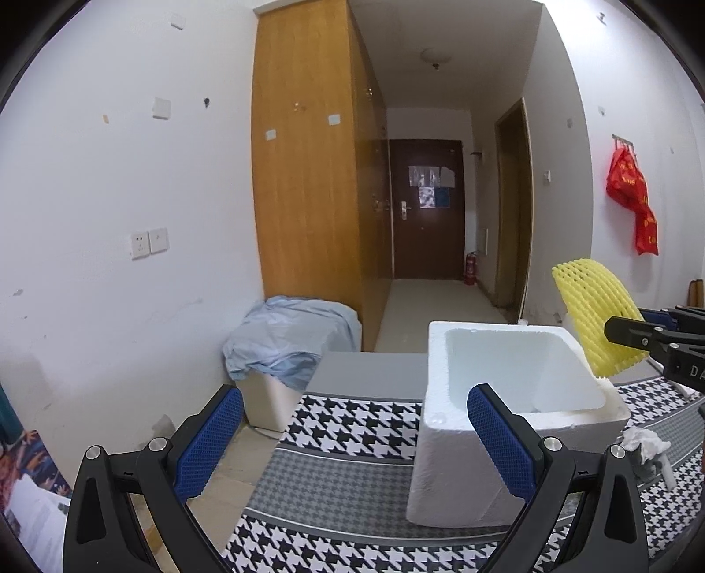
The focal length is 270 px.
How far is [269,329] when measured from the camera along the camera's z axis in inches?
49.33

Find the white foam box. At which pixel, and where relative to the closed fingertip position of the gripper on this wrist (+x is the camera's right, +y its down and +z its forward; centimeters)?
[458, 459], offset (7.1, 6.9, 2.3)

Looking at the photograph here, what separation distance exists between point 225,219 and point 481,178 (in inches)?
122.15

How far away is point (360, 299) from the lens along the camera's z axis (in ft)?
4.82

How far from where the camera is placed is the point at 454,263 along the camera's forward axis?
3709 millimetres

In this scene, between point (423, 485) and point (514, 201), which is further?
point (514, 201)

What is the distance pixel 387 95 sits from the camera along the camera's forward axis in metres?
2.66

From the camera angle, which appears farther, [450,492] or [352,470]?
[352,470]

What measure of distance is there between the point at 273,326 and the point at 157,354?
58.9 cm

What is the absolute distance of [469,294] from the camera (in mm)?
3137

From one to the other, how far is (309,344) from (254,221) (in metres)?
0.79

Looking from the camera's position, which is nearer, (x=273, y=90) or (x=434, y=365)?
(x=434, y=365)

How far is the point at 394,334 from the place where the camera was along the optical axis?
2.30m

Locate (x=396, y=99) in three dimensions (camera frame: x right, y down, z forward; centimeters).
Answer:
(55.0, -272.3, 277.9)

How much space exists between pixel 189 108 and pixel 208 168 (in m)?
0.31

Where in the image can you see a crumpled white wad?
(645, 442)

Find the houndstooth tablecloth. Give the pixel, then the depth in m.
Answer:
(352, 414), 0.395 m

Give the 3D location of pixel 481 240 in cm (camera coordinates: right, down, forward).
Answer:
(164.3, -84.5, 316.2)

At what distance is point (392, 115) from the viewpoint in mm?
3136

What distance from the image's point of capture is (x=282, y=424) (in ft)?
3.95
